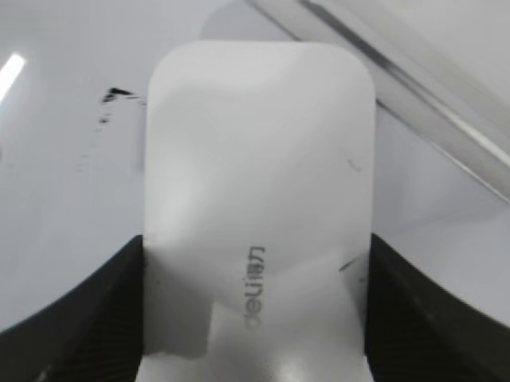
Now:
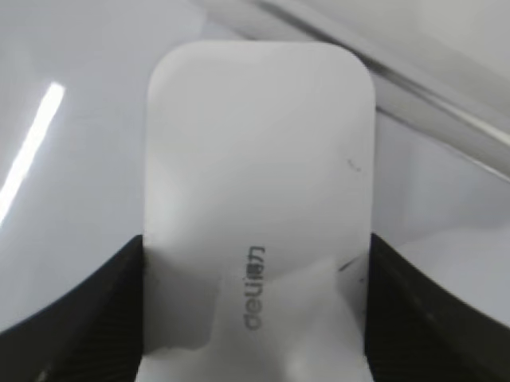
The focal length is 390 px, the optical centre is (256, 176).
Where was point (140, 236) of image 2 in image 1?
on the gripper
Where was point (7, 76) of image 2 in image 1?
[60, 39]
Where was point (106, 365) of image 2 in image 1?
on the gripper
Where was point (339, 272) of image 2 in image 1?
moved
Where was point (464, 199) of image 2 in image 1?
[486, 221]
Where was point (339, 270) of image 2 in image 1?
moved
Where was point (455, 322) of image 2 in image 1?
on the gripper
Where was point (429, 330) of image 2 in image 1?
on the gripper
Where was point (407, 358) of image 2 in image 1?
on the gripper
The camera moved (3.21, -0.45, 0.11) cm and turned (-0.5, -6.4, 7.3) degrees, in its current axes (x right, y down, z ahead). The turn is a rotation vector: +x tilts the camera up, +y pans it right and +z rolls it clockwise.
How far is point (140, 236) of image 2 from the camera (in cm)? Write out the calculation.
In image 1: it moves with the camera, so can't triangulate
Estimated depth ≈ 11.3 cm
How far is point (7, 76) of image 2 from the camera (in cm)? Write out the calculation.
In image 1: (60, 39)
Lens distortion: small
Corrected for the turn = (60, 39) rotated by (0.5, 6.4, -7.3) degrees = (96, 64)
Shift in x = 96 − 7 = 89 px
Pixels from centre = 96 − 256 = -160 px
Depth = (focal length × move right − pixels from centre × move ahead) / shift = (390 × 3.21 − (-160) × 0.11) / 89 = (1251.9 − (-17.6)) / 89 = 1269.5 / 89 = 14.3 cm
